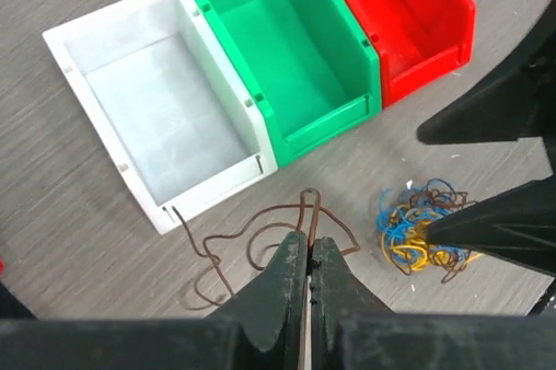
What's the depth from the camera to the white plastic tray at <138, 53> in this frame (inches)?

18 in

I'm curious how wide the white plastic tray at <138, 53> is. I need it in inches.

5 in

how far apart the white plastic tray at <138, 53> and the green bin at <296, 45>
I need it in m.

0.16 m

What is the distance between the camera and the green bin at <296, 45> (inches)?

19 in

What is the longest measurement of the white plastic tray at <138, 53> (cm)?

18 cm

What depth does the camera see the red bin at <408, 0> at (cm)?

52 cm

